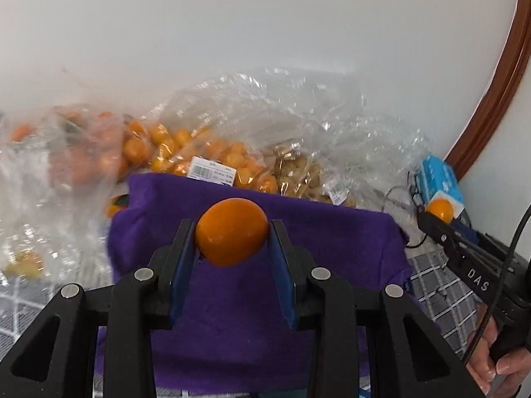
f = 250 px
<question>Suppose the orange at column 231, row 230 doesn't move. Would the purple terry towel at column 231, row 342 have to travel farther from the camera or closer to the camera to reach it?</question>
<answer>Closer</answer>
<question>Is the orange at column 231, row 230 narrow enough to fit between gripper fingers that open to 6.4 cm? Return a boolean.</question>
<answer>True</answer>
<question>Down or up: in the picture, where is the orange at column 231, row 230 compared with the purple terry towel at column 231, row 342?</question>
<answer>Up</answer>
